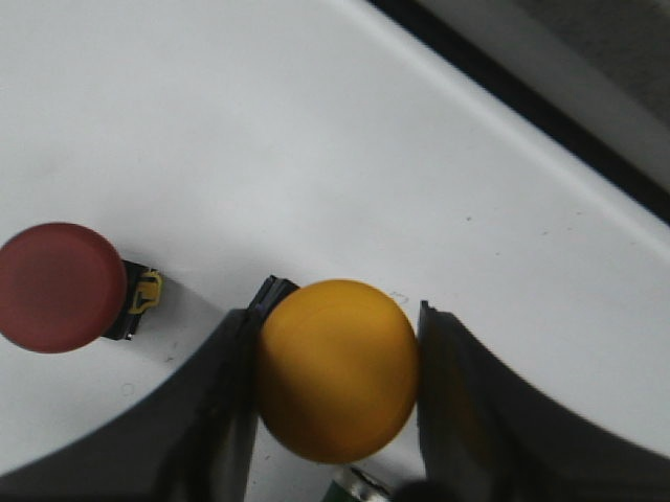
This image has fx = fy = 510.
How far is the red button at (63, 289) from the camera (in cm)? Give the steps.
Real size ≈ 3.7 cm
Edges: (63, 223), (63, 350)
Apparent size = 350 - 223 = 127 px
Distance from the camera = focal length * real size / apparent size = 510 * 3.7 / 127 = 14.9 cm
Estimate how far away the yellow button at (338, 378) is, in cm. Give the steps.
Real size ≈ 3.9 cm
Edges: (338, 280), (338, 462)
Apparent size = 462 - 280 = 182 px
Distance from the camera = focal length * real size / apparent size = 510 * 3.9 / 182 = 10.9 cm
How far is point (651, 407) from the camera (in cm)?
27.0
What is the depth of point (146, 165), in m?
0.232
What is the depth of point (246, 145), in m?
0.243
